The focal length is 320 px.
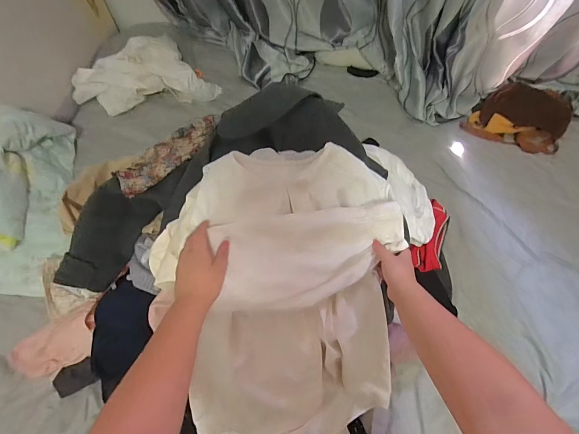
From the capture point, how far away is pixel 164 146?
2.603ft

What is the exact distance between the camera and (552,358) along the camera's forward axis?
794 mm

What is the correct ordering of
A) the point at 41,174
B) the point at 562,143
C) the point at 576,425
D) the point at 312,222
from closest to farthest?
1. the point at 312,222
2. the point at 576,425
3. the point at 41,174
4. the point at 562,143

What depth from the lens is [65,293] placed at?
845mm

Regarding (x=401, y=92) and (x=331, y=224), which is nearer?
(x=331, y=224)

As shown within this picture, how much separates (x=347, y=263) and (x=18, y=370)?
813mm

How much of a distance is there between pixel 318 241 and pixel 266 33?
3.106 ft

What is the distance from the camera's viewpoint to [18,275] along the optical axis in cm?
82.9

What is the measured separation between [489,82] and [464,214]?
1.578 ft

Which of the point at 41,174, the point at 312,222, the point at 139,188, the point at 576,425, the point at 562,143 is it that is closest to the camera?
the point at 312,222

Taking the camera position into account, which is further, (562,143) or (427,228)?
(562,143)

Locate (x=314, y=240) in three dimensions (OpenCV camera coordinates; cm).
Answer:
(4.4, 3.9, 55.0)

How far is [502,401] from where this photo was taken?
32.1 cm

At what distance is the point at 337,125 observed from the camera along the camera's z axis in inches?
26.33

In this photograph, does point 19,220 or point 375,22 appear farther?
point 375,22

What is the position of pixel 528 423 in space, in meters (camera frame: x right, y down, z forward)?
(0.218, 0.189, 0.297)

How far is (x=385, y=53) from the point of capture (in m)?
1.139

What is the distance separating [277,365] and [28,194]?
80.2cm

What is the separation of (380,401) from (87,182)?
35.17 inches

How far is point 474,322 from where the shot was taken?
2.809ft

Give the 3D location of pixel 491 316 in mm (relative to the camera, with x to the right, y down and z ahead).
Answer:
(537, 264, 859)

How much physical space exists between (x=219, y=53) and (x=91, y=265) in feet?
2.977

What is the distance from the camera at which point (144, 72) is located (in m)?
1.075
